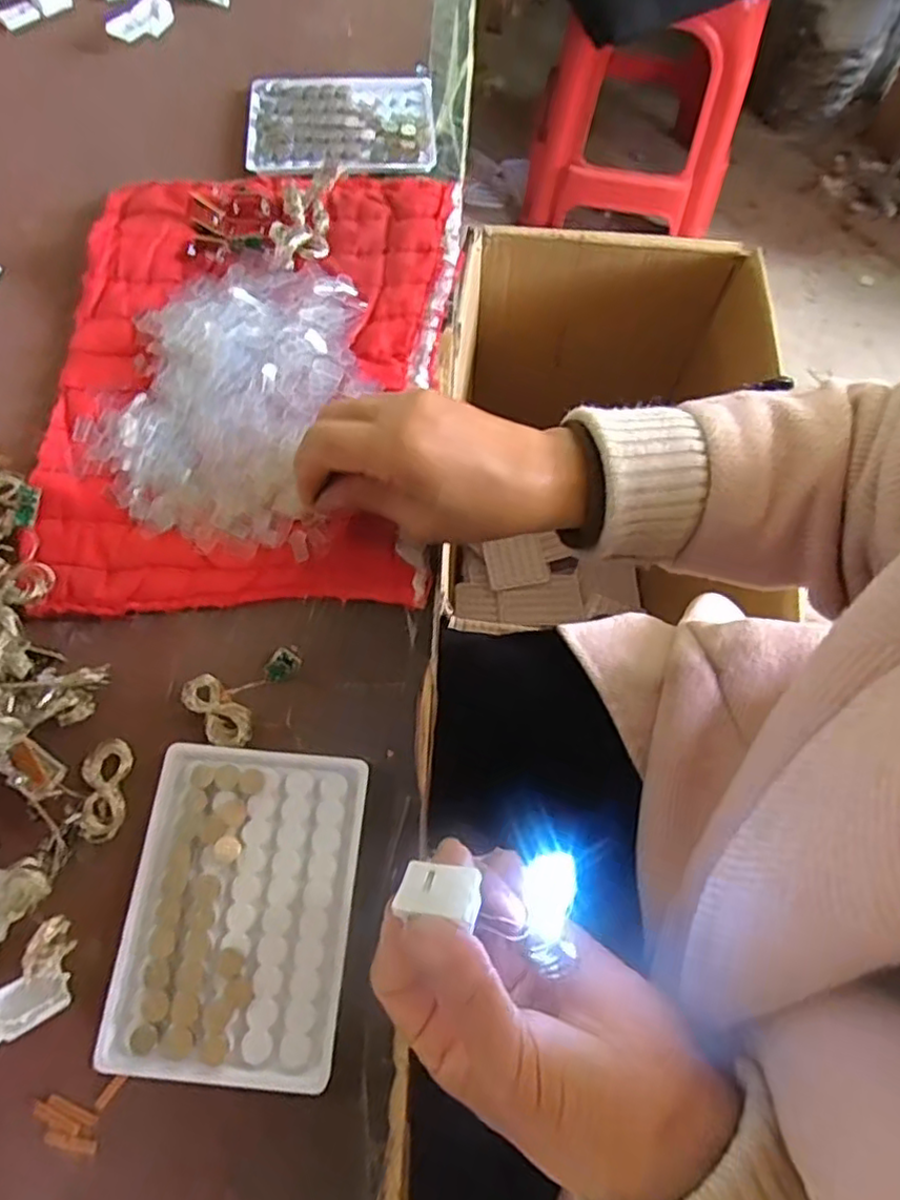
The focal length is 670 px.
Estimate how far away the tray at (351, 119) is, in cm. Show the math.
Edges: (246, 128), (435, 127)
Real size ≈ 13.4 cm
Size in pixels = √((435 − 246)² + (128 − 127)²) = 189 px
Depth = focal length × real size / size in pixels = 670 × 13.4 / 189 = 47.5 cm
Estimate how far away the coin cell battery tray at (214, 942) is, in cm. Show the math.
Edges: (249, 749), (207, 1086)
Real size ≈ 14.9 cm
Size in pixels = √((249 − 207)² + (1086 − 749)²) = 340 px
Depth = focal length × real size / size in pixels = 670 × 14.9 / 340 = 29.4 cm
